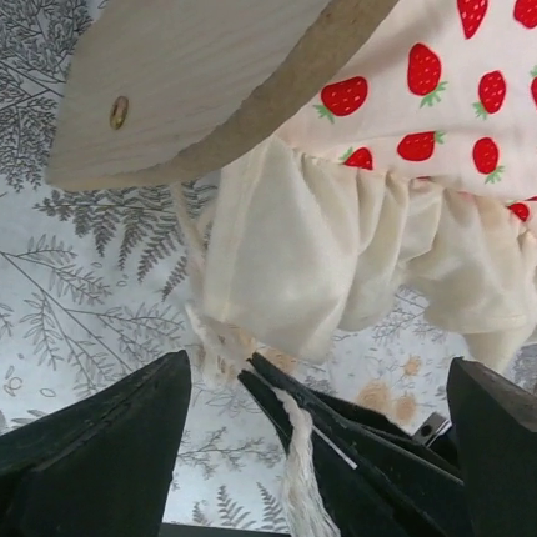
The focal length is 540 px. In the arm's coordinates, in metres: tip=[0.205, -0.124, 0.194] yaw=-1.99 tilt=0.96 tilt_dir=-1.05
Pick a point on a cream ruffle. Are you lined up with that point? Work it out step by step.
Cream ruffle: pixel (331, 231)
Where the gripper would land if lowered straight down: (101, 300)
Gap right in the picture ~ 0.042 m
Gap up in the picture ~ 0.038 m
Picture right, in the arm's axes = (cos(yaw), sin(yaw)) = (cos(-1.99), sin(-1.99)) = (-0.407, -0.913)
Picture up, in the arm's axes = (-sin(yaw), cos(yaw)) = (0.913, -0.407)
Move = gap right * picture right + gap up * picture up = 0.042 * (-0.407, -0.913) + 0.038 * (0.913, -0.407) = (0.018, -0.054) m
Goal = tip + move = (0.205, -0.124) + (0.018, -0.054) = (0.223, -0.178) m
Length of the move = sqrt(0.018**2 + (-0.054)**2) = 0.057 m
Lined up (within 0.02 m)? 0.057 >= 0.02, so no
